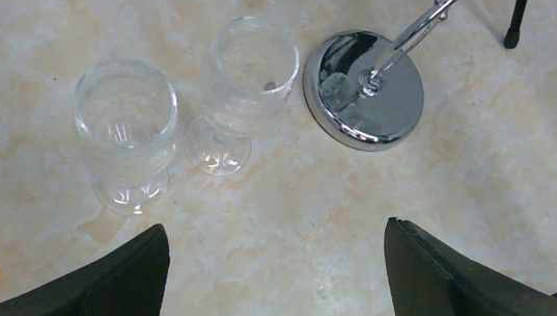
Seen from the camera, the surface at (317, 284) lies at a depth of 445 millimetres.
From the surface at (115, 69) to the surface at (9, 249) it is 218 millimetres.
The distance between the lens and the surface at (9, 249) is 382 millimetres.
